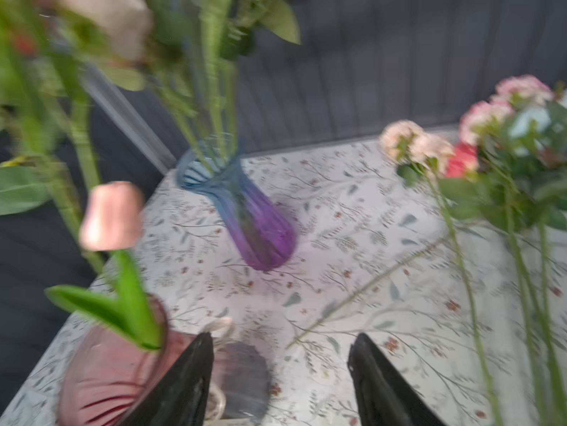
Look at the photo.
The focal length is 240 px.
**Question:** Quick one: lateral offset from the jaws to the stem @ (x=493, y=398) in inches? Leave out the unit. Positive means right.
**Answer:** 8.7

**Question:** Depth reading at the stem @ (x=493, y=398) in inches? Leave out the unit.
**Answer:** 9.7

**Question:** Based on the wrist camera, what up or down move of the end effector aligns it with the stem @ (x=493, y=398) in inches? Leave out the unit. Count down as positive.
**Answer:** 7.4

